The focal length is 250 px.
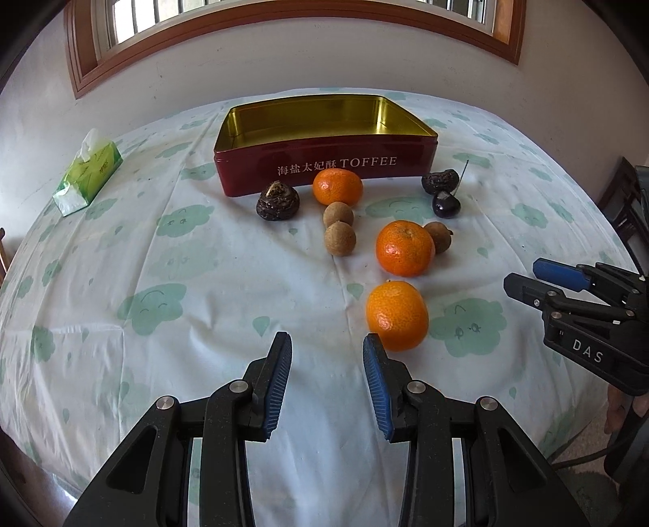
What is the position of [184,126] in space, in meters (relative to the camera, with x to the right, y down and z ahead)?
(-0.296, -0.310, 0.393)

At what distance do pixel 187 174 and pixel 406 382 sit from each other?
1.048 feet

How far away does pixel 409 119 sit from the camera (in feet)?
0.88

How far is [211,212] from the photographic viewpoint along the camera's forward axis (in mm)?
217

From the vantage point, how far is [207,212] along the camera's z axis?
217 millimetres

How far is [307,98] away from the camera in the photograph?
1.000 ft

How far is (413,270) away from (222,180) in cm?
19.1

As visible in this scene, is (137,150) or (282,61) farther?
(282,61)

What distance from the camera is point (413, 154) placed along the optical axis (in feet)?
0.76

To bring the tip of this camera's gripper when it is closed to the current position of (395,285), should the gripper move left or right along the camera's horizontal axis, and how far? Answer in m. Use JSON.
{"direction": "right", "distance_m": 0.039}

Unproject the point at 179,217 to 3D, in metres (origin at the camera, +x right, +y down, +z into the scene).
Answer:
(-0.149, -0.057, 0.216)

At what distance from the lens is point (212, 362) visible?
135mm

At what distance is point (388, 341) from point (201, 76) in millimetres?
800

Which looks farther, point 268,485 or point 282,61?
point 282,61

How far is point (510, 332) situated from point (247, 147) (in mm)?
263

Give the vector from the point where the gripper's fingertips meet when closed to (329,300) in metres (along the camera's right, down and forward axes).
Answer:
(0.002, -0.018, 0.032)

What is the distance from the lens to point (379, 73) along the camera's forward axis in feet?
1.80

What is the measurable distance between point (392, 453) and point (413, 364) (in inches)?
2.18

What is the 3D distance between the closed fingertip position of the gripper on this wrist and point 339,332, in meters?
0.02

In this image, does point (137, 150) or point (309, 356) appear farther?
point (137, 150)

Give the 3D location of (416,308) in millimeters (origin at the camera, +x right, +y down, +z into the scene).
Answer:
(49, 18, 129)

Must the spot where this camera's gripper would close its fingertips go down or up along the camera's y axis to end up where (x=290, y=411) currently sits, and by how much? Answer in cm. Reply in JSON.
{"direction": "down", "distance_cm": 4.0}

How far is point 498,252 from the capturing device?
0.19m

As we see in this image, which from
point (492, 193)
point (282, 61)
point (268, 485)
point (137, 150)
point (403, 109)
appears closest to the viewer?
point (268, 485)

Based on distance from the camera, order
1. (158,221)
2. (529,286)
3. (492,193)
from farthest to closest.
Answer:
(492,193)
(158,221)
(529,286)

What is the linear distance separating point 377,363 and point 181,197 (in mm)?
260

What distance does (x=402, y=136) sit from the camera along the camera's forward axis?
21.3 cm
